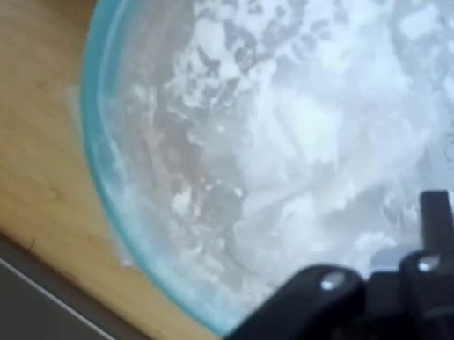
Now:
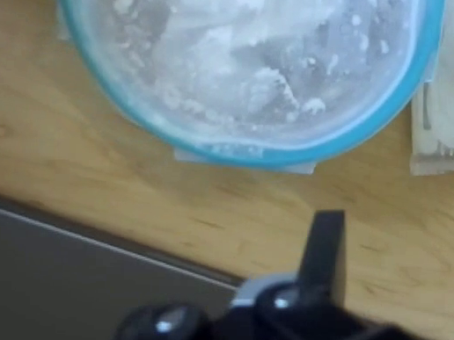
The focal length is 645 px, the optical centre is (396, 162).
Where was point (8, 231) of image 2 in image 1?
[35, 302]
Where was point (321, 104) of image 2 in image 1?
hidden
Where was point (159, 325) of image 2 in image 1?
on the gripper
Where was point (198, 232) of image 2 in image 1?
out of view
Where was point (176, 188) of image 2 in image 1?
hidden
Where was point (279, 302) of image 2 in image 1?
on the gripper
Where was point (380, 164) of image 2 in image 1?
out of view
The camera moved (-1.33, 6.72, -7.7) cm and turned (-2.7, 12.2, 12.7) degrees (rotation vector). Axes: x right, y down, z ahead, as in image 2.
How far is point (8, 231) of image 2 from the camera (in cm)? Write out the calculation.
Match in image 1: (35, 302)
Lens distortion: small
Without the rotation = (35, 302) rotated by (2.7, -12.2, -12.7) degrees = (-120, 392)
Disparity in y = 392 - 231 = 161 px
Pixels from centre = 392 - 162 = 230 px
Depth = (focal length * move down - pixels from centre * move ahead) / disparity = (645 * 6.72 - 230 * (-7.7)) / 161 = (4334.4 - (-1771)) / 161 = 6105.4 / 161 = 37.9 cm
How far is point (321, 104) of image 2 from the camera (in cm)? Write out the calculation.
Match in image 1: hidden, so can't triangulate
Depth: about 29.2 cm
